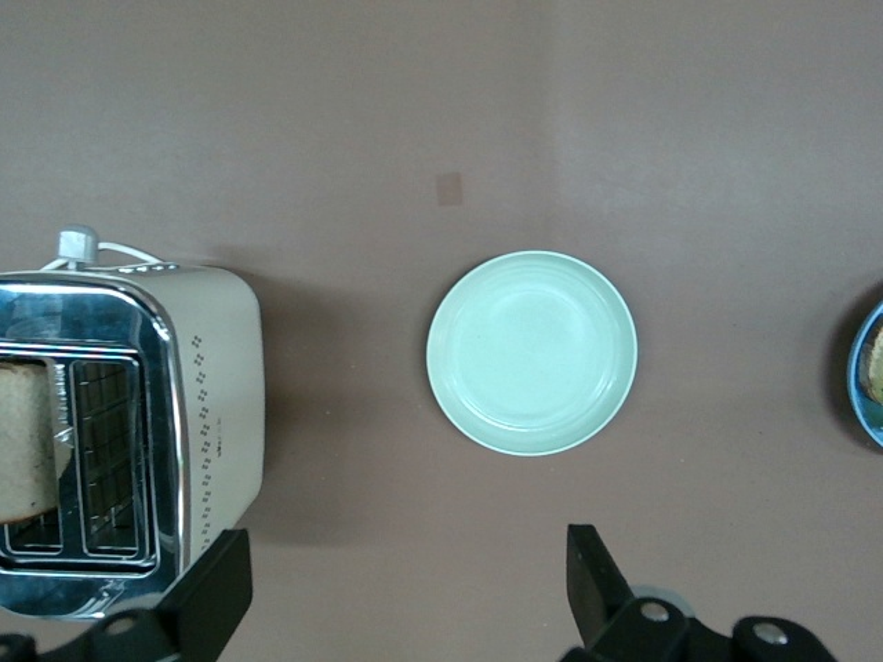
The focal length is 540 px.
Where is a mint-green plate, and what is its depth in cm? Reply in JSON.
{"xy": [531, 348], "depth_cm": 52.0}
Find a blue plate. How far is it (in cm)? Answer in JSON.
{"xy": [862, 406], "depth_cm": 52.3}
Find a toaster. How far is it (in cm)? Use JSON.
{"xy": [133, 362], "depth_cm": 34.3}
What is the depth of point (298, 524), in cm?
56.0
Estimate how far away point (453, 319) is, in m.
0.51
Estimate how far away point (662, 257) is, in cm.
51.3
